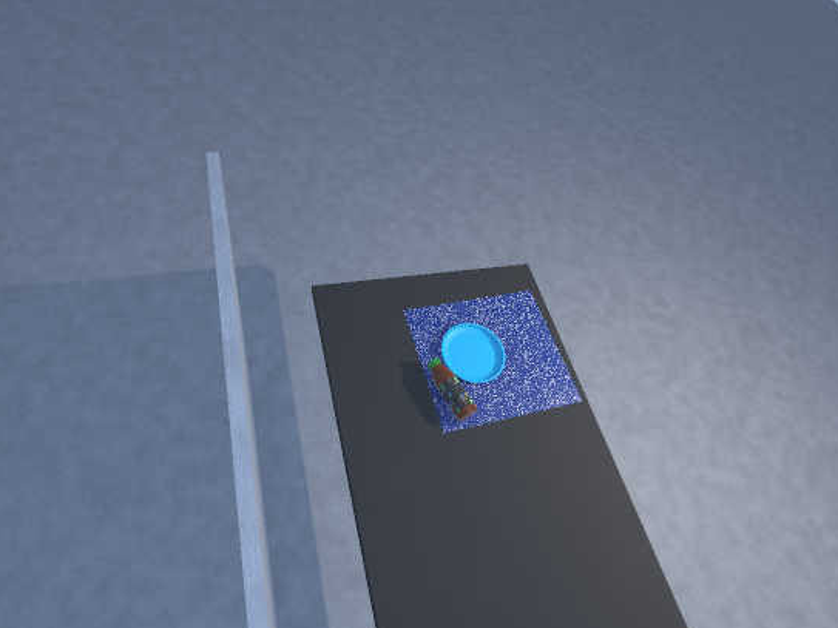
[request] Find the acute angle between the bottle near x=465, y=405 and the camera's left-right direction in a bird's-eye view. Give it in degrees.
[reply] 57°
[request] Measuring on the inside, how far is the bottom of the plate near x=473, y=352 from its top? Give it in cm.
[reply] 1 cm
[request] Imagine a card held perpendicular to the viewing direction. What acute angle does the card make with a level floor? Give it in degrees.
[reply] 33°
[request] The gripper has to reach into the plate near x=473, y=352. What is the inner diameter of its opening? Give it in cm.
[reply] 14 cm
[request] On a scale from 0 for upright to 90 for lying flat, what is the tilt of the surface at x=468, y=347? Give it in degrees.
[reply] 90°
